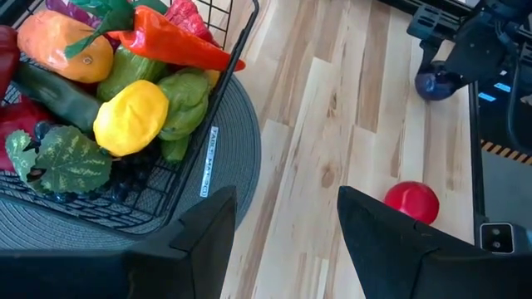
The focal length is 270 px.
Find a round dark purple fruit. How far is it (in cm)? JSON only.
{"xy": [438, 82], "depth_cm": 43.8}
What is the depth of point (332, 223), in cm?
36.5
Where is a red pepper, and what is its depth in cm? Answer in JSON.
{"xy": [21, 115], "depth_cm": 23.6}
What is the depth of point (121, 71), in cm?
25.3
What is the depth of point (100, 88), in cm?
25.1
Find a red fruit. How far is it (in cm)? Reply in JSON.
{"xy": [411, 198], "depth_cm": 34.5}
